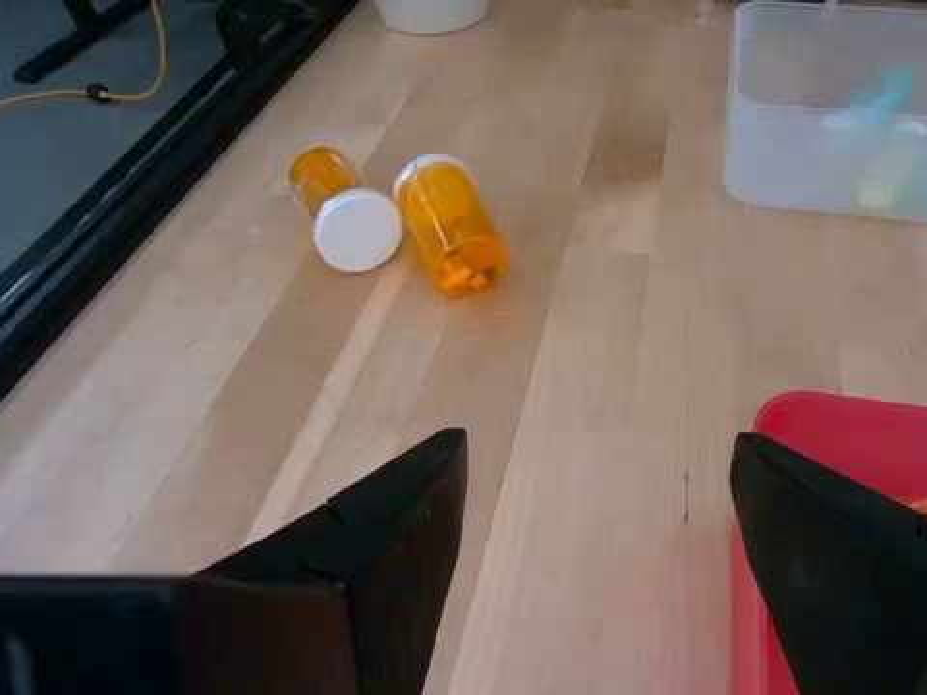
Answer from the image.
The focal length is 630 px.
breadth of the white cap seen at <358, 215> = 4.5 cm
